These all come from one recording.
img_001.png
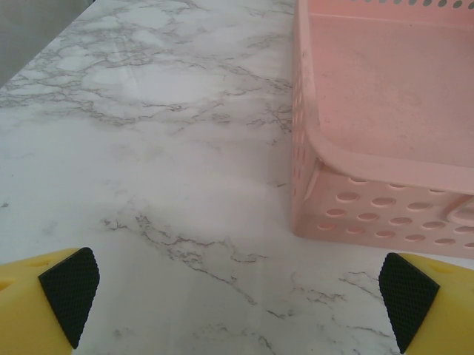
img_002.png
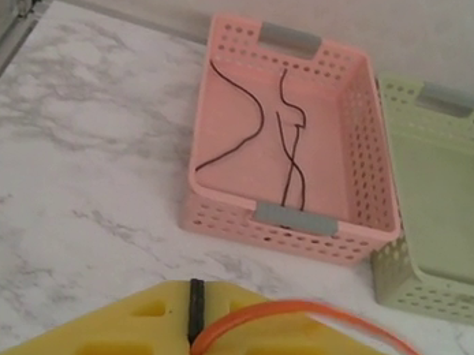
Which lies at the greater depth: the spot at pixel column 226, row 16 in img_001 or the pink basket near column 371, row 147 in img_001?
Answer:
Looks like the spot at pixel column 226, row 16 in img_001.
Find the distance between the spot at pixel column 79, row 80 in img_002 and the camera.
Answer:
63.5 cm.
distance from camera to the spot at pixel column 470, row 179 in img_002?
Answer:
72.3 cm or so.
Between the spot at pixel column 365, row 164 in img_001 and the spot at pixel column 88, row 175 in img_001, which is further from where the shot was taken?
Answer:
The spot at pixel column 88, row 175 in img_001, I'd say.
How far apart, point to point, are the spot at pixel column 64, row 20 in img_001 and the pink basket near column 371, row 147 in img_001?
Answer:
Just about 36.8 cm.
